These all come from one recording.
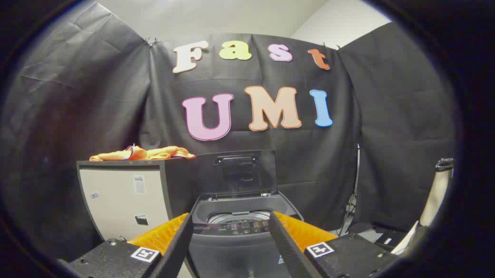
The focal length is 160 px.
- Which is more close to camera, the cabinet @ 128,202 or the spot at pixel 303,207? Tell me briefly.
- The cabinet @ 128,202.
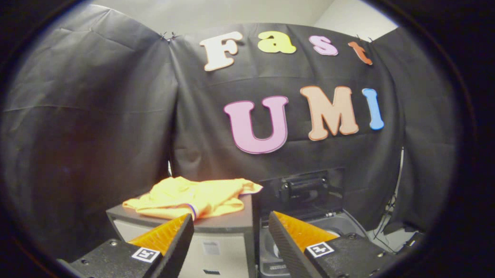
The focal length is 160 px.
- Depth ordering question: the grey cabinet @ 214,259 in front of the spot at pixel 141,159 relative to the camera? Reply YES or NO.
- YES.
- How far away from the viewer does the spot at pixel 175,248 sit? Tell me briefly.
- 7.0 centimeters.
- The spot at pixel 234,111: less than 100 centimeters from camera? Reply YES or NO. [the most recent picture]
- YES.
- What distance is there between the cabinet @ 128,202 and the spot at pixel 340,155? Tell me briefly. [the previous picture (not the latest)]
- Roughly 117.0 centimeters in a straight line.
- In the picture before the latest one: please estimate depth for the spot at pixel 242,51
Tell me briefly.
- Approximately 92.5 centimeters.
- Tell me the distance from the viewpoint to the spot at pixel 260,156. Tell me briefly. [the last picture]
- About 73.3 centimeters from the camera.
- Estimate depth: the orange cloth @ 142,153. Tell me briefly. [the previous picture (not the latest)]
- The camera is 37.7 centimeters from the orange cloth @ 142,153.
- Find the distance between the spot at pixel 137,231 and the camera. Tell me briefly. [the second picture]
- Maybe 23.5 centimeters.
